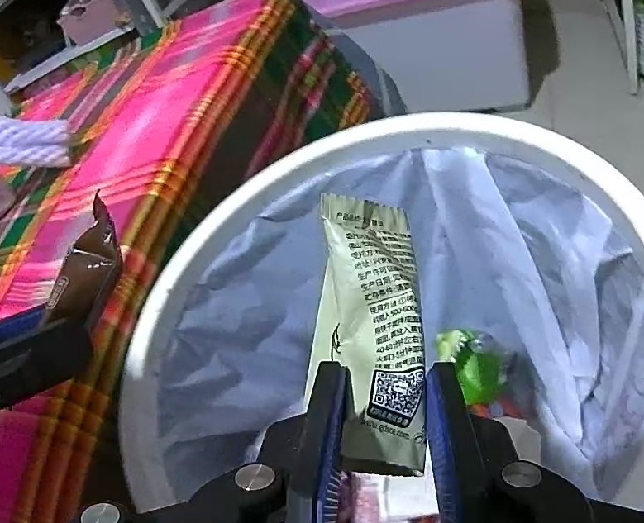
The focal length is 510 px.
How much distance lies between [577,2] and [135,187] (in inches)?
53.23

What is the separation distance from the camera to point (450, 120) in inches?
9.67

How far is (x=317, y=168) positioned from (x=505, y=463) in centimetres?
21.1

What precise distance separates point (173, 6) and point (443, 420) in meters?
1.266

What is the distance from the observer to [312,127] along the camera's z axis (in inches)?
17.50

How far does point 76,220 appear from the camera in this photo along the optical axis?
0.965 feet

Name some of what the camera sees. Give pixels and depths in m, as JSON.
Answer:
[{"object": "brown wrapper", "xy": [87, 267], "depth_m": 0.168}, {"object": "pale green sachet", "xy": [373, 309], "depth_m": 0.127}]

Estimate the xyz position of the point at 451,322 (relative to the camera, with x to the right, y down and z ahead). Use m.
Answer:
(0.080, 0.038, 0.306)

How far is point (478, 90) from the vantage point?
37.09 inches

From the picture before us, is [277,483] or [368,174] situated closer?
[277,483]

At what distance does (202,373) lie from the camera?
0.857 ft

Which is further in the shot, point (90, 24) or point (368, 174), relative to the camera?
point (90, 24)

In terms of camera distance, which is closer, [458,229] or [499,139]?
[499,139]

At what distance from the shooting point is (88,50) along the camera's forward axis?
118.2cm

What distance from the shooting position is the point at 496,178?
238 mm

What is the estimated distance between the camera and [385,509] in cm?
24.6

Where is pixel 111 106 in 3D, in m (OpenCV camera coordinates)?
(-0.189, -0.135, 0.408)
